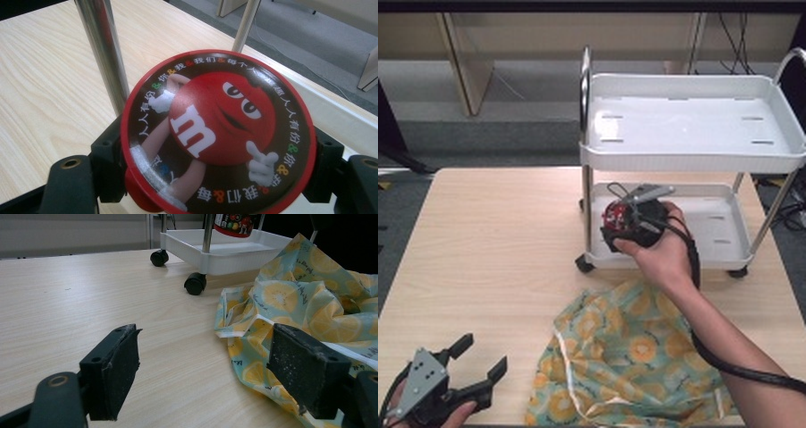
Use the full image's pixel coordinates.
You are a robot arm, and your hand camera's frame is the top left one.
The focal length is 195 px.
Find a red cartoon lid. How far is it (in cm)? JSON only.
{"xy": [218, 134], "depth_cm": 6.8}
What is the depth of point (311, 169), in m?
0.065
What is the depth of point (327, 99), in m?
0.227
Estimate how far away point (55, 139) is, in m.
0.235
